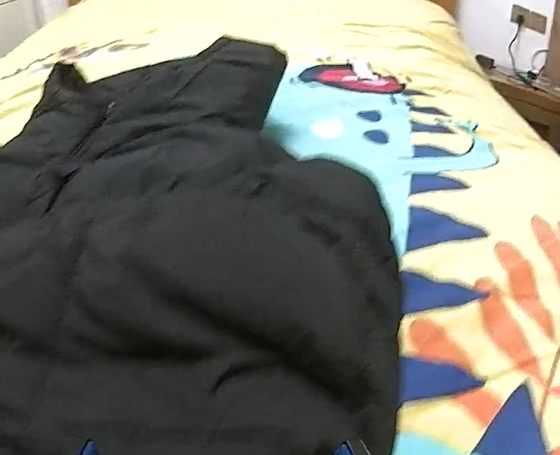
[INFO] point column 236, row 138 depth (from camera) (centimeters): 30.2
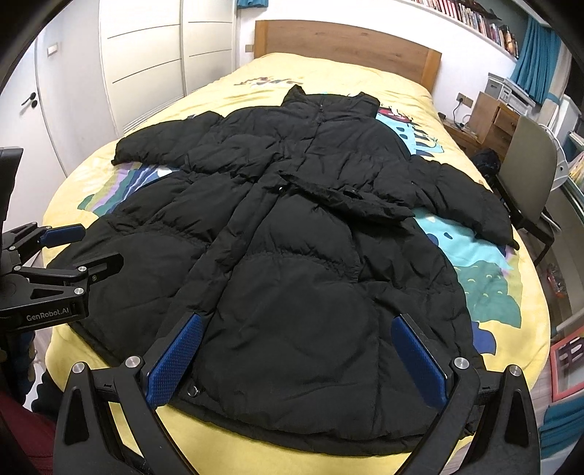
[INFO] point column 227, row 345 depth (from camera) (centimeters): 18.3
